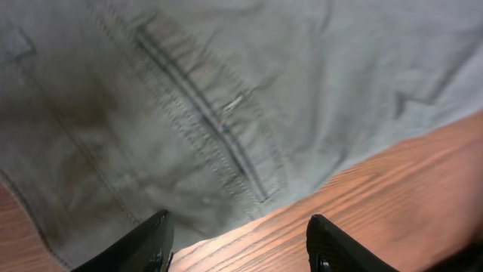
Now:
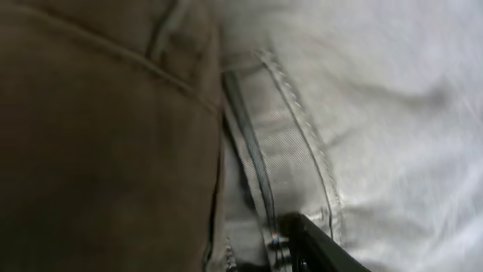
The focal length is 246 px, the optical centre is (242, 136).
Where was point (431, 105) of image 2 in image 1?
[342, 13]
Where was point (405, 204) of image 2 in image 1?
[330, 72]
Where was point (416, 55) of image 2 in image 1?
out of view
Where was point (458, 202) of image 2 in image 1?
[360, 79]
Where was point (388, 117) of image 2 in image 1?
[319, 16]
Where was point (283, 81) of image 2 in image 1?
out of view
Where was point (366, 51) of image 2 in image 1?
out of view
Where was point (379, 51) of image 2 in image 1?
out of view
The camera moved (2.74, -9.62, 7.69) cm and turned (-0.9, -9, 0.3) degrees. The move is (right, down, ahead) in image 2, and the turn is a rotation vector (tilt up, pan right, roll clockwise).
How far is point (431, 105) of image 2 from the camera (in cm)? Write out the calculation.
Match in image 1: (342, 13)
Lens distortion: small
Corrected for the turn = (342, 13) rotated by (0.9, 9, -0.3) degrees = (391, -3)
Parallax in y = -3 - 105 = -108 px
Pixels from centre = -3 - 136 = -139 px
Depth = (focal length * move down - pixels from centre * move ahead) / parallax = (246 * (-9.62) - (-139) * 7.69) / (-108) = (-2366.52 - (-1068.91)) / (-108) = -1297.61 / (-108) = 12.0 cm
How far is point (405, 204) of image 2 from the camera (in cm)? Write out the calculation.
Match in image 1: (330, 72)
Lens distortion: small
Corrected for the turn = (330, 72) rotated by (0.9, 9, -0.3) degrees = (377, 62)
Parallax in y = 62 - 204 = -142 px
Pixels from centre = 62 - 136 = -74 px
Depth = (focal length * move down - pixels from centre * move ahead) / parallax = (246 * (-9.62) - (-74) * 7.69) / (-142) = (-2366.52 - (-569.06)) / (-142) = -1797.46 / (-142) = 12.7 cm
